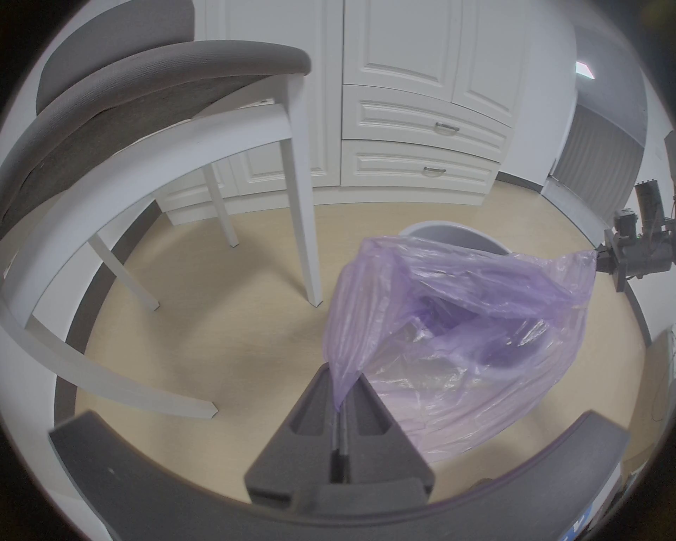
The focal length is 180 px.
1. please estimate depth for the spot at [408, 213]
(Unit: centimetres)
71.6 cm
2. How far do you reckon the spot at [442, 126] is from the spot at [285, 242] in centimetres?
71.1 cm
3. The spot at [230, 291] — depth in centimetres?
45.2 cm
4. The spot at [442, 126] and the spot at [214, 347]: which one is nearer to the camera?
The spot at [214, 347]
